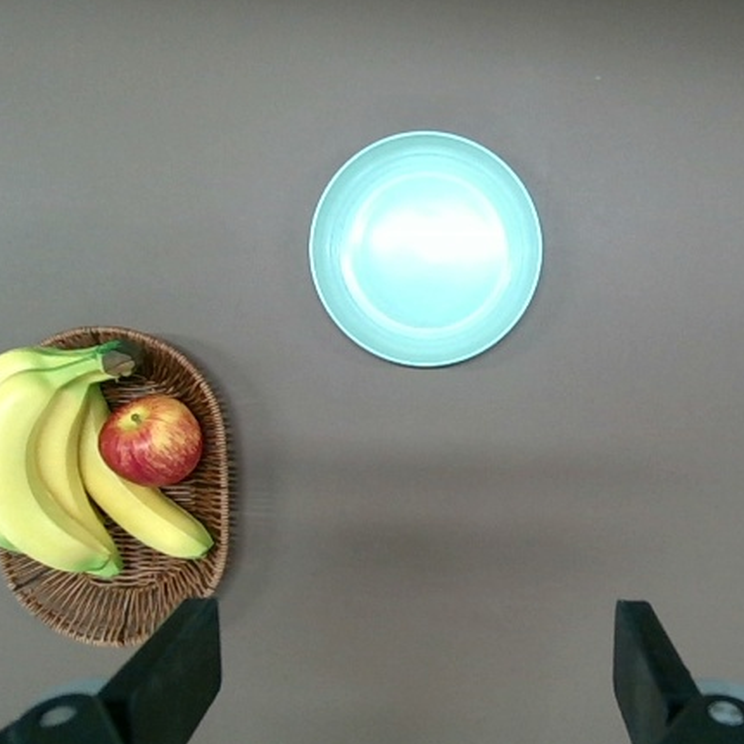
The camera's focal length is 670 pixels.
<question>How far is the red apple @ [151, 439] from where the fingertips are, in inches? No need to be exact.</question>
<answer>It measures 17 inches.</answer>
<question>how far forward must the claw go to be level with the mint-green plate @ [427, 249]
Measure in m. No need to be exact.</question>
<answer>Something like 0.43 metres.</answer>
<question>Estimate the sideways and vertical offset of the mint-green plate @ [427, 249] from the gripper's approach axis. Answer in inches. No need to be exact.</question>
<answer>Go 1 inch to the left and 5 inches up.</answer>
